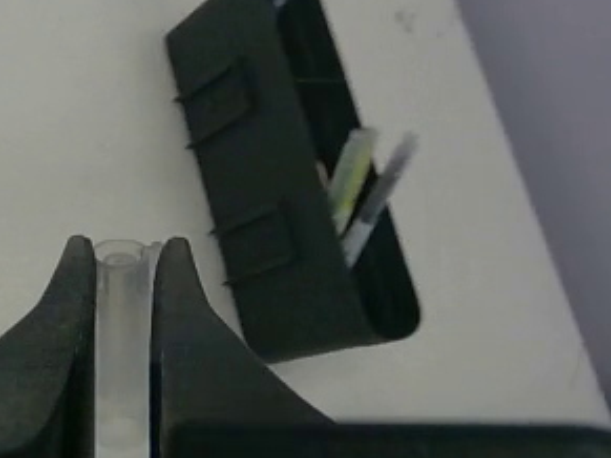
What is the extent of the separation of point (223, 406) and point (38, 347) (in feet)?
0.091

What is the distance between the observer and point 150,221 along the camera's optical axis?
0.492m

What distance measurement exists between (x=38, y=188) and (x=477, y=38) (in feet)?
1.815

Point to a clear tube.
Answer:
(122,356)

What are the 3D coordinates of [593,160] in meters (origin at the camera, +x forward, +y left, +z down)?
(0.806, -0.263, -0.065)

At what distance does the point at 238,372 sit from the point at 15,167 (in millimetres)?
384

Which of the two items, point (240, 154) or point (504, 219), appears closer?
point (240, 154)

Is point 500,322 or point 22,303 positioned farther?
point 500,322

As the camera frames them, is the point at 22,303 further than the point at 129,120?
No

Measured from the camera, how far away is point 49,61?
1.556ft

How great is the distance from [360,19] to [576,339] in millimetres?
343

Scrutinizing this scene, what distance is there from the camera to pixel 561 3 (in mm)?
810

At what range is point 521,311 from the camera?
29.01 inches

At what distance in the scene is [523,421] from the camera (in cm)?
68.6

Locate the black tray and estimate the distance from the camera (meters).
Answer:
[227, 141], 0.507 meters

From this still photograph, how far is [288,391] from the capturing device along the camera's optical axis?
0.088 meters

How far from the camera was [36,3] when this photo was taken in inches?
18.91

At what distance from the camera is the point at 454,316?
671 millimetres

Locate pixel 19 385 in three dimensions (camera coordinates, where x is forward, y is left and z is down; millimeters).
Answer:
(83, 30, 16)
